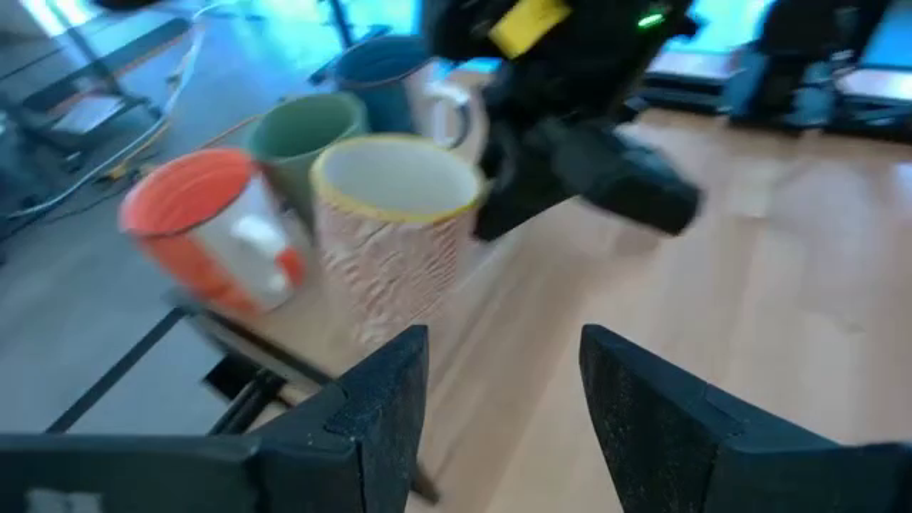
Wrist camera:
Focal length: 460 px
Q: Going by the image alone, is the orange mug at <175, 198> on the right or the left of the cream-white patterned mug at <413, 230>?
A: left
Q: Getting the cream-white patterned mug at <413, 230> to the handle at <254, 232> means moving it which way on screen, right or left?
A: left
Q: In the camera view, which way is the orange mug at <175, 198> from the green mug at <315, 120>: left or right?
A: left
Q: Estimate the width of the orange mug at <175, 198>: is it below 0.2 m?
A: yes
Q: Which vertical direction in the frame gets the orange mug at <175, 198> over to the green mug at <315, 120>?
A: up
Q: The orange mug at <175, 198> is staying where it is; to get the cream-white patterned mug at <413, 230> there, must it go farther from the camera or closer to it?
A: farther
